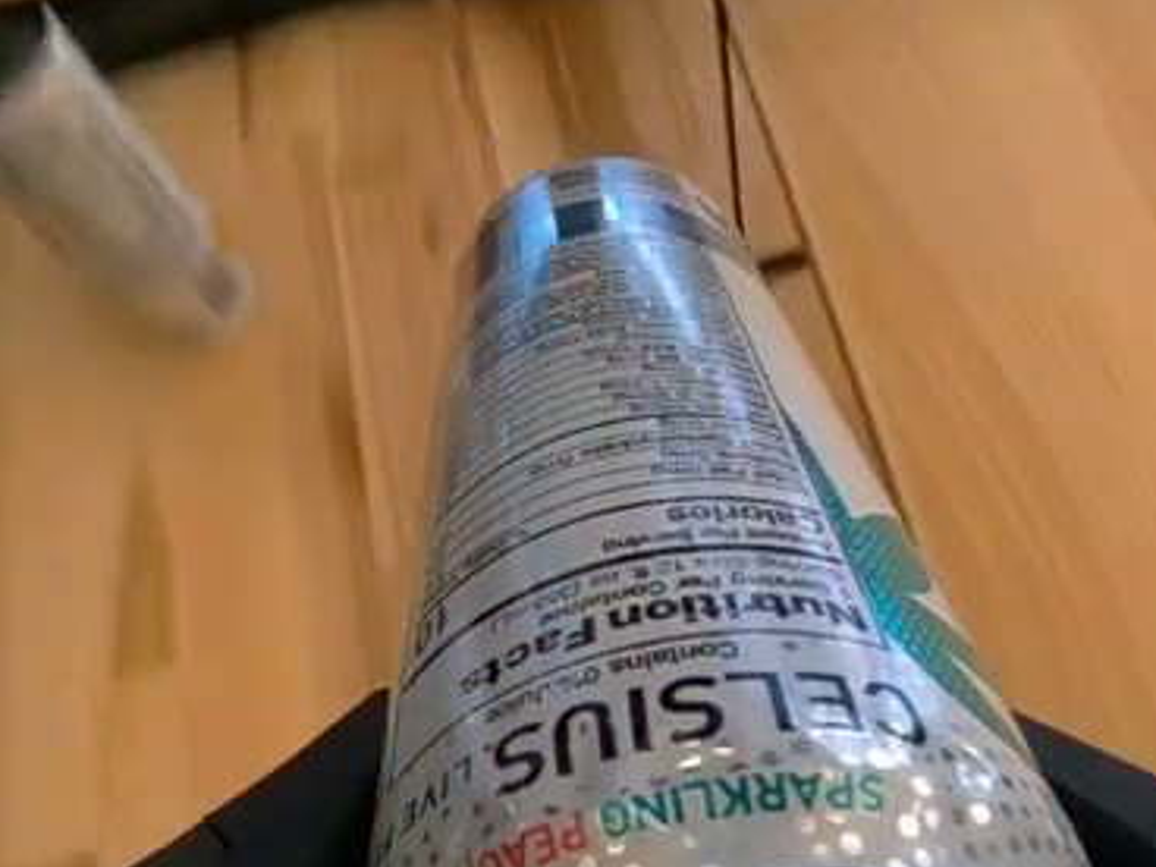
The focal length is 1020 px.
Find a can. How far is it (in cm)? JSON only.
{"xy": [29, 120], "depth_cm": 35.9}
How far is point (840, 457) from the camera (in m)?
0.100
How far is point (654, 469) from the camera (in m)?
0.088
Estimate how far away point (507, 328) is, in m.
0.120
